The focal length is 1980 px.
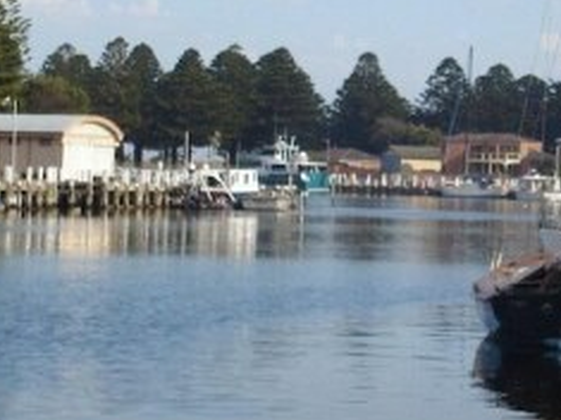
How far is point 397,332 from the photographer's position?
40409 millimetres

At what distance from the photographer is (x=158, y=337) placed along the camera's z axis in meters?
38.2

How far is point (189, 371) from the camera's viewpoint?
104 feet

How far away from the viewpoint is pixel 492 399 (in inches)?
1112

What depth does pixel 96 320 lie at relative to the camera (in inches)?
1635

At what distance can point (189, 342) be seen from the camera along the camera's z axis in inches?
1464

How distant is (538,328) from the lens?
34.0 m

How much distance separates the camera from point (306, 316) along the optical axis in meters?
44.6

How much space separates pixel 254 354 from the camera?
35066 millimetres
